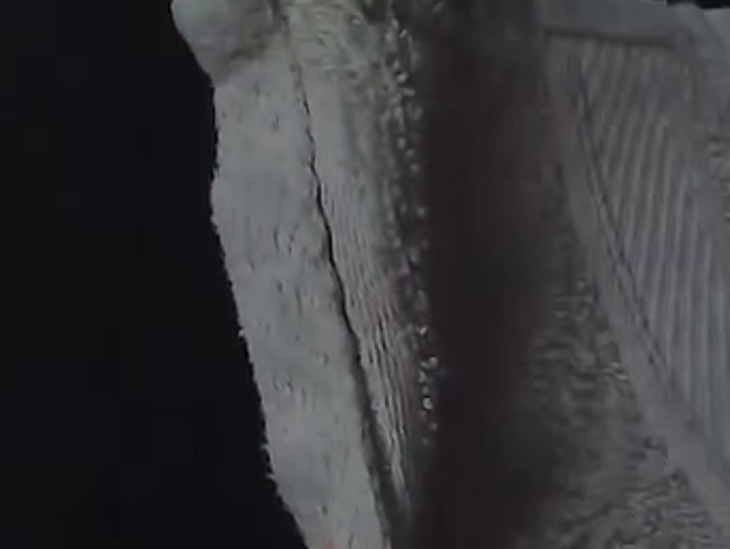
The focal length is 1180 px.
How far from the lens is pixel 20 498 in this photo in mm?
153

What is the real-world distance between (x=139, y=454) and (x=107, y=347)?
0.016 metres

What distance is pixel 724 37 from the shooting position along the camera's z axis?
222mm

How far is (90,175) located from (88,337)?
2.6 centimetres

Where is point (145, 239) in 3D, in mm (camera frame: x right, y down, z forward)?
(-32, -5, 170)

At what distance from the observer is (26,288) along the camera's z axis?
165 millimetres

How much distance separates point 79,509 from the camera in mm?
153

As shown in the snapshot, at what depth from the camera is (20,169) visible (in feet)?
0.567

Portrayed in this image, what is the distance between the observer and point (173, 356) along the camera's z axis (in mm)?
163

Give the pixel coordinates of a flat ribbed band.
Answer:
(688, 296)

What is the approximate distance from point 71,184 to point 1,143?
0.047 feet

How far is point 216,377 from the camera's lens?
162 millimetres

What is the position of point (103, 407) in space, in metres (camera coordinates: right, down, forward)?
(-0.036, 0.018, 0.159)

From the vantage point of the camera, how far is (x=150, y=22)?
0.185 metres

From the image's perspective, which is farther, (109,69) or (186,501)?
(109,69)
